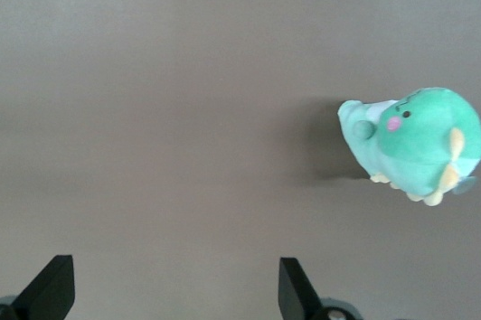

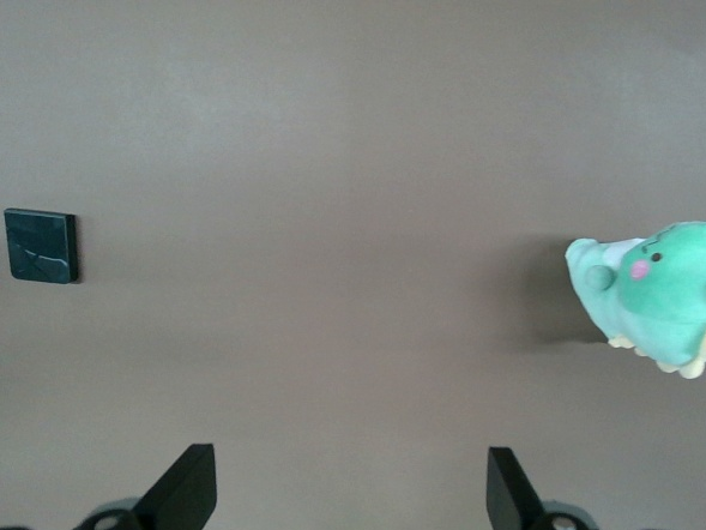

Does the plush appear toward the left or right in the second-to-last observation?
right

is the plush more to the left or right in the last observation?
right

